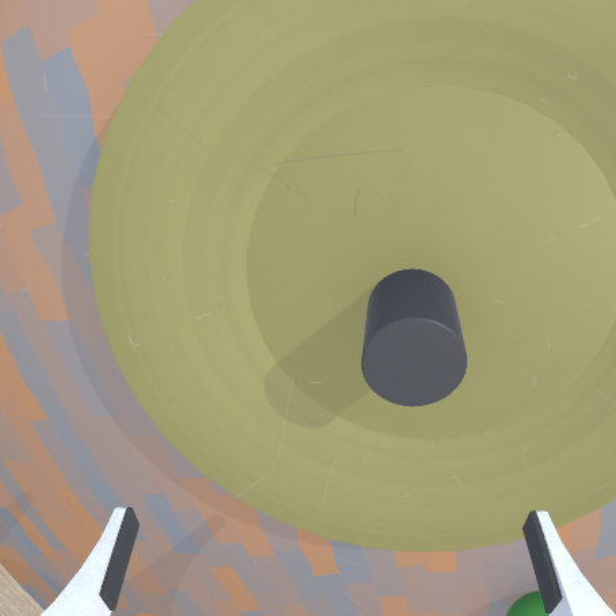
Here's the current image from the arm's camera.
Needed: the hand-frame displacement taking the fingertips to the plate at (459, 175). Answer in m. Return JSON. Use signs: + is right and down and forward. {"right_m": 0.039, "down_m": -0.048, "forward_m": 0.087}
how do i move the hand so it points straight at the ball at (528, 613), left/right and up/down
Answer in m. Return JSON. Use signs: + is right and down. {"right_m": 0.106, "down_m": 0.164}
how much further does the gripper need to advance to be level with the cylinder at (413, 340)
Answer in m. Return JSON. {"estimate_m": 0.052}
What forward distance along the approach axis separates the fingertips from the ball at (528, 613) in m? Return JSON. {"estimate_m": 0.047}
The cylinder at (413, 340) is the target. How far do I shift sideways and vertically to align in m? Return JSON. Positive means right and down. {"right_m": 0.022, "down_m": -0.012}
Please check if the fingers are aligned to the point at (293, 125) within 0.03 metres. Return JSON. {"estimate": false}
